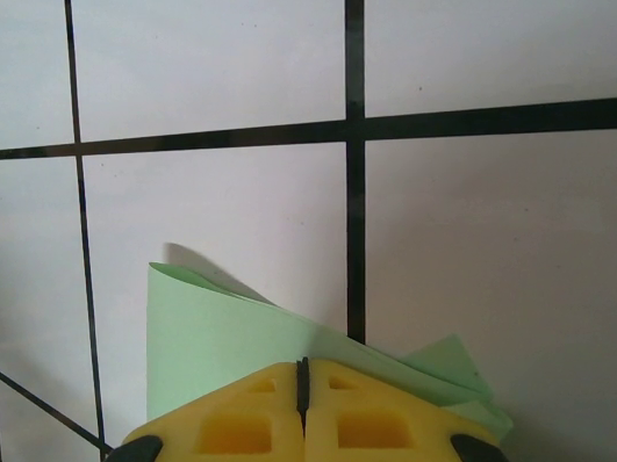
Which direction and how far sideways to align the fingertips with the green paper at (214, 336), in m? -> 0.022 m to the left
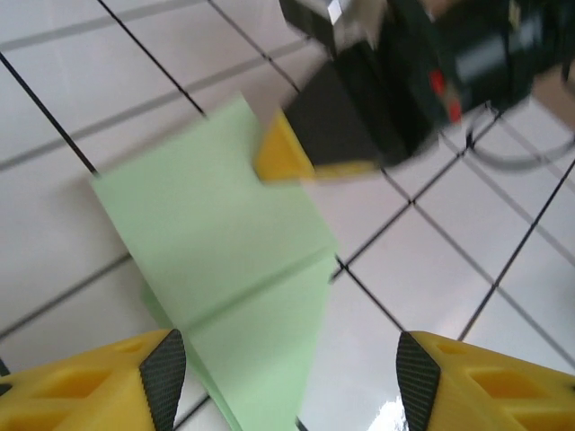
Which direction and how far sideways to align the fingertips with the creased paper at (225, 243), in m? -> 0.035 m to the left
